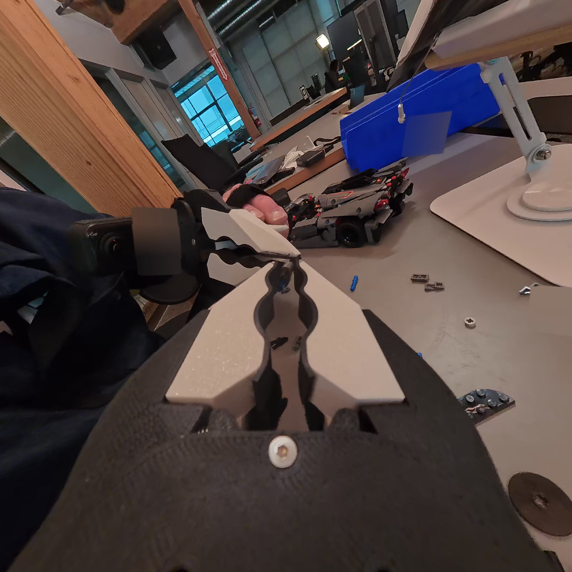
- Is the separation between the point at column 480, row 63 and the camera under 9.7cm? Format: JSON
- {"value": false}
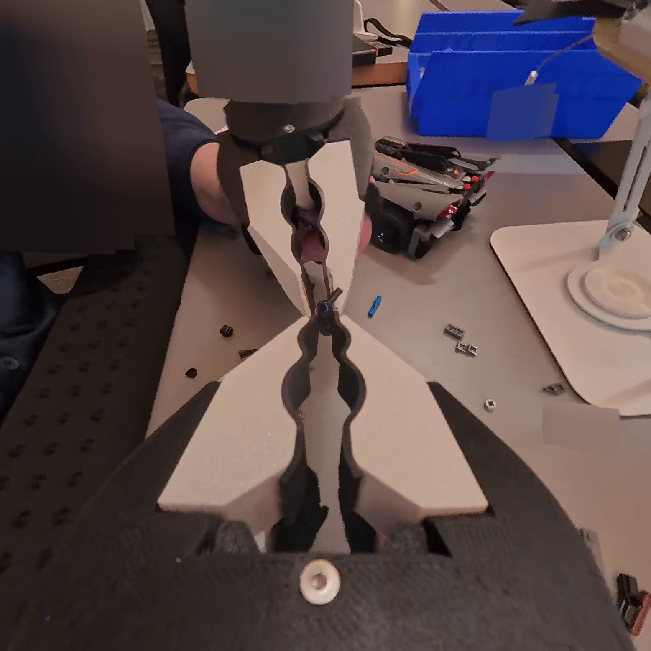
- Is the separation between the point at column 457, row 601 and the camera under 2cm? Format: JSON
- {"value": false}
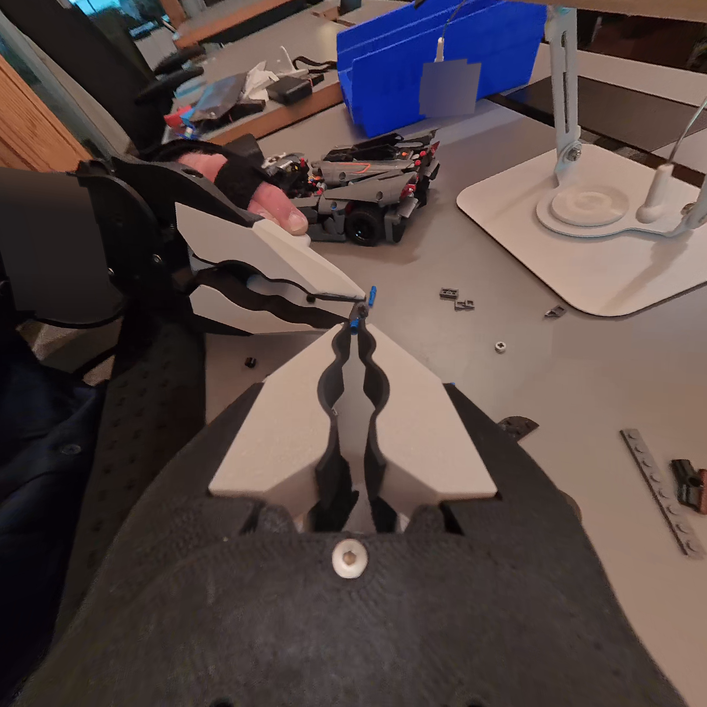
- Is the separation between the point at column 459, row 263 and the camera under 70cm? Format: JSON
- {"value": true}
